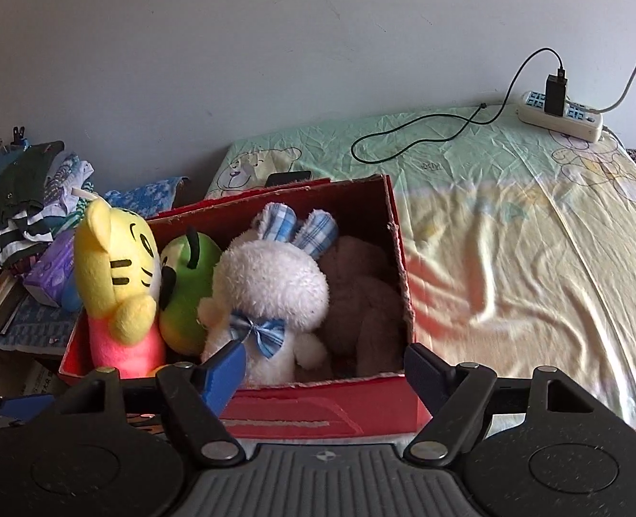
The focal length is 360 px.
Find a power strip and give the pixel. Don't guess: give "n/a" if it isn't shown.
(563, 124)
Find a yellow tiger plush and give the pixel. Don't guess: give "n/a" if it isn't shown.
(115, 274)
